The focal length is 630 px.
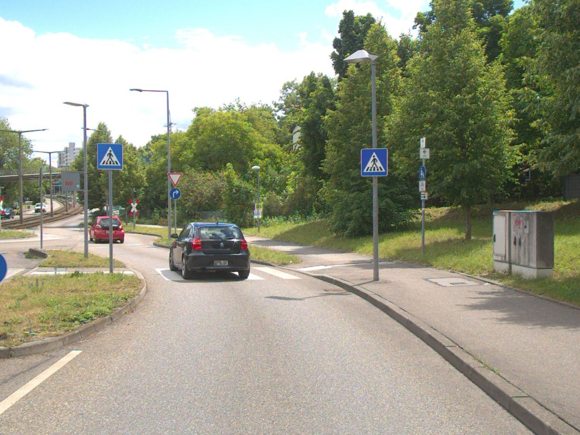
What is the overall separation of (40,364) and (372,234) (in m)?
21.1

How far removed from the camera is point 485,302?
1043 cm

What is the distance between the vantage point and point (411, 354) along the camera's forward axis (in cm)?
720

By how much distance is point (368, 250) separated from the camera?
75.9 feet

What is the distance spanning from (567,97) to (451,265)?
16.6 ft

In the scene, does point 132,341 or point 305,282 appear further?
point 305,282

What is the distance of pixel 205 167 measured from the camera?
60483mm

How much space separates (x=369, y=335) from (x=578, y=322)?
8.96 ft

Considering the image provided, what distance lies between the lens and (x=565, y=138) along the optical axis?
1132cm

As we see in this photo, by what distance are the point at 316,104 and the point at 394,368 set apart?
27.3 metres

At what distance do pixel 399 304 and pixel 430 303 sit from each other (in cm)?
51

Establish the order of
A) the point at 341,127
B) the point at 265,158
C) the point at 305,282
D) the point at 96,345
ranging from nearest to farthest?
1. the point at 96,345
2. the point at 305,282
3. the point at 341,127
4. the point at 265,158

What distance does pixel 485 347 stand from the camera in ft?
22.9

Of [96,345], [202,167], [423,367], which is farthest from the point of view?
[202,167]

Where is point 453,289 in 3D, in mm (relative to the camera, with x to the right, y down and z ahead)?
(3176, 1330, 12174)

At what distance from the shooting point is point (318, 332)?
8654 millimetres

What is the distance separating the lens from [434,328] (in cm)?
822

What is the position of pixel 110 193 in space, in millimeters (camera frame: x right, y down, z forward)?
(-15269, -1982, 53220)

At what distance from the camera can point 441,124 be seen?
73.4ft

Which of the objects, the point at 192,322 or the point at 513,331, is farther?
the point at 192,322

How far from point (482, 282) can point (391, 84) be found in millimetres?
15235

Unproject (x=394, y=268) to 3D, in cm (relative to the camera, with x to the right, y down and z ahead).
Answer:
(280, 131, 1692)

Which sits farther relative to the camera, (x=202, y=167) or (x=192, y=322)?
(x=202, y=167)
